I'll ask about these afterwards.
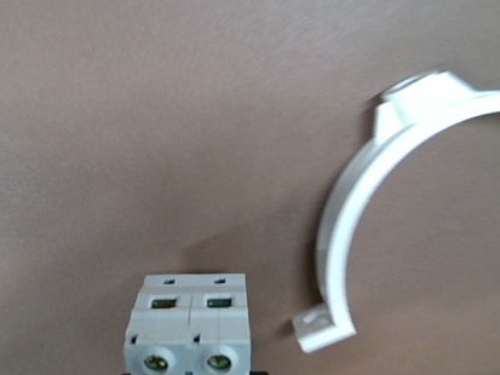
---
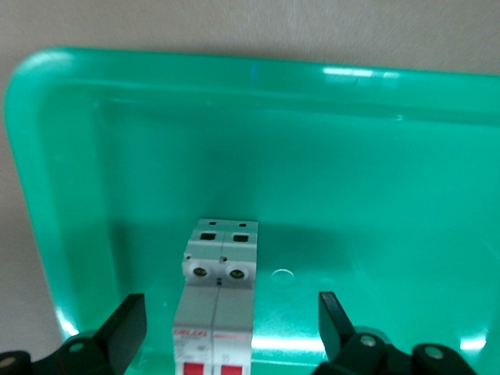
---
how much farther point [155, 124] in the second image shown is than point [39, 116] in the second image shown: 23 mm
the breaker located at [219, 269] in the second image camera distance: 145 mm
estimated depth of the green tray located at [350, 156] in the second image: 160 mm
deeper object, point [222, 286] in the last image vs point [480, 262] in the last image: Point [480, 262] in the last image
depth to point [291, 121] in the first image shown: 174 mm
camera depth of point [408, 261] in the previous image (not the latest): 189 mm
